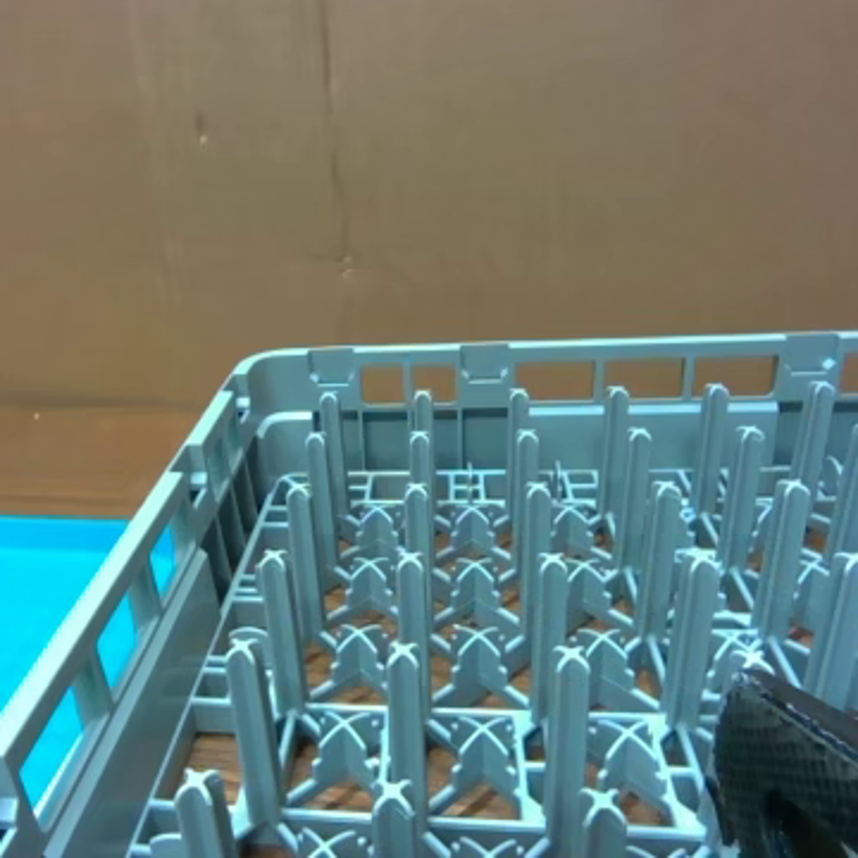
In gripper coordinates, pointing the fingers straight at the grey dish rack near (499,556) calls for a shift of 8.2 cm to the right and 17.1 cm down.
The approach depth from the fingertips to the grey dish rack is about 28.6 cm.
